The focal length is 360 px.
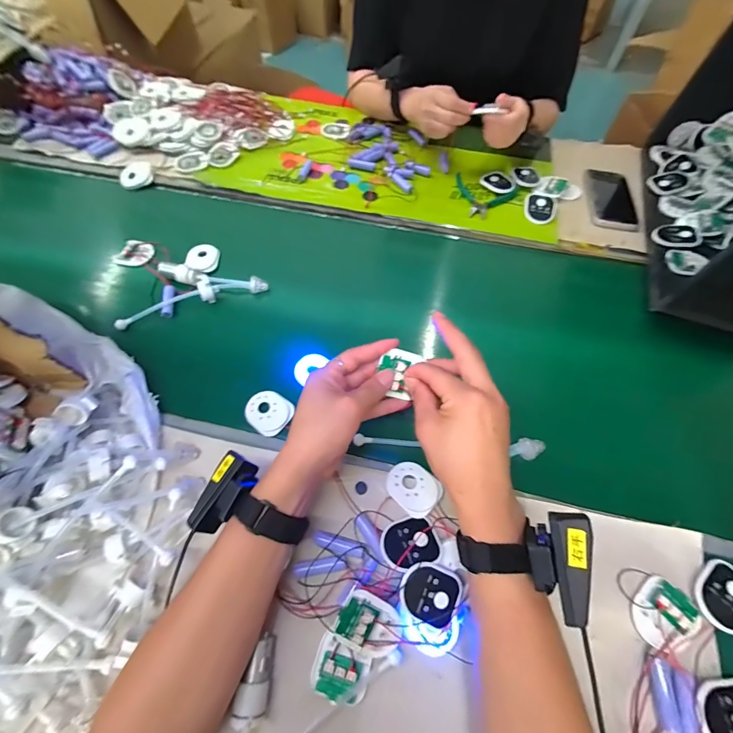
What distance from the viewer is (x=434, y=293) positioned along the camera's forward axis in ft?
3.349

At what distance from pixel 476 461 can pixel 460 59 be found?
0.844 m

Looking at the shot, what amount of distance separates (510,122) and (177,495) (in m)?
0.727

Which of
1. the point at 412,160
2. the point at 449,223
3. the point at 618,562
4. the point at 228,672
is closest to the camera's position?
the point at 228,672

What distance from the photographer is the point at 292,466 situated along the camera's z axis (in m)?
0.304

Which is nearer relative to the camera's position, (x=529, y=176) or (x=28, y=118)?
(x=529, y=176)

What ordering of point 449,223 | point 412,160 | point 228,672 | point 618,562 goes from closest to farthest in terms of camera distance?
point 228,672, point 618,562, point 449,223, point 412,160

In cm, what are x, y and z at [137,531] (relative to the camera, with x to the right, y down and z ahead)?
(-23.6, 17.0, 36.7)

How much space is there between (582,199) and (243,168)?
2.015ft

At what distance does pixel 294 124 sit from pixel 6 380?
697 millimetres

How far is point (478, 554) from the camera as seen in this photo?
0.274 meters

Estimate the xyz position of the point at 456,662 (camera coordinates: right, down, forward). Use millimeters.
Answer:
(81, 265, 320)

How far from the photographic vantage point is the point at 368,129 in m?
0.740

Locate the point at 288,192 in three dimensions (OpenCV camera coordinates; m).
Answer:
(-0.140, -0.312, 0.639)

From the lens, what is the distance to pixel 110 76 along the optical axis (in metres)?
0.719

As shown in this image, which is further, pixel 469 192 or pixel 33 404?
pixel 469 192

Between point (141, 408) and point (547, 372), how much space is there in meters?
0.942

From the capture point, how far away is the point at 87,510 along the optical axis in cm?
33.3

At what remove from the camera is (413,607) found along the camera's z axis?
1.053ft

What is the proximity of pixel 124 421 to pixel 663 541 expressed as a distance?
1.965 ft

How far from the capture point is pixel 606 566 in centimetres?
35.9

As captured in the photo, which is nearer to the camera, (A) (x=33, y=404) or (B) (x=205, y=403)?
(A) (x=33, y=404)

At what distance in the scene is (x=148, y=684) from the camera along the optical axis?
10.11 inches
